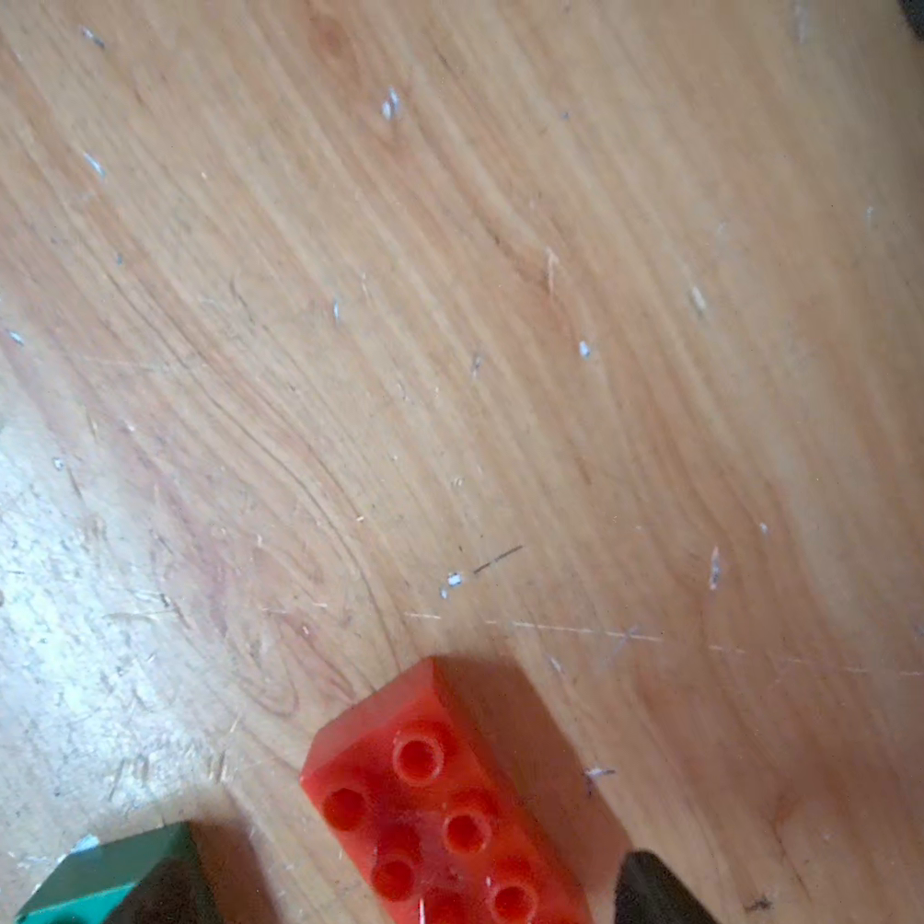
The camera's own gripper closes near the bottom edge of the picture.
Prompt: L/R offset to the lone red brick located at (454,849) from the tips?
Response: Right 0.8 centimetres.

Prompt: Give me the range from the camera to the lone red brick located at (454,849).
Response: 11.7 centimetres.

